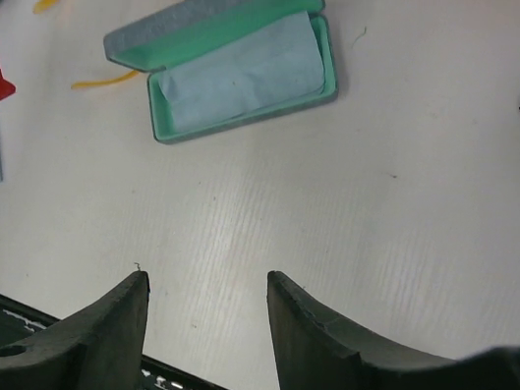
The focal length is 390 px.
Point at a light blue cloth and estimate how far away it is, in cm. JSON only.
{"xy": [269, 67], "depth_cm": 31.5}
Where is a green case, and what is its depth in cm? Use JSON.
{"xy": [191, 27], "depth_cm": 26.8}
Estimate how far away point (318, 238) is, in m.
0.306
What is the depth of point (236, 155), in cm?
33.2
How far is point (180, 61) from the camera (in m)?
0.328
